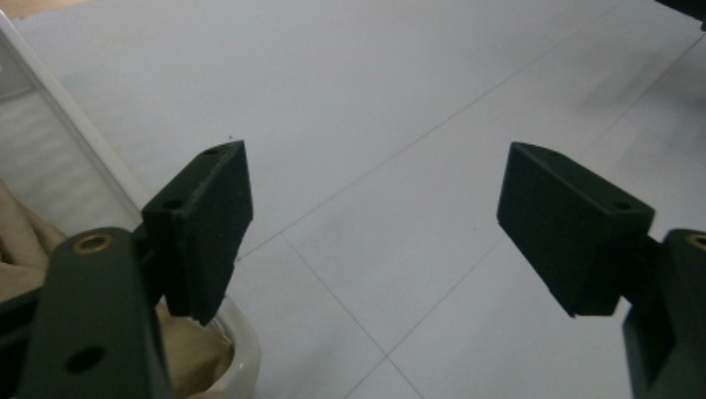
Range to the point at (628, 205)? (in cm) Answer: 7.4
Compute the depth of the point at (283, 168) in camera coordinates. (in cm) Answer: 24.4
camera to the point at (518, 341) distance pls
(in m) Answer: 0.198
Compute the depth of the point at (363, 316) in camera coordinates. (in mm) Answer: 195
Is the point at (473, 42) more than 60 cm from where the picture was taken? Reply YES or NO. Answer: NO
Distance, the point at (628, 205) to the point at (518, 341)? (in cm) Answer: 15.0
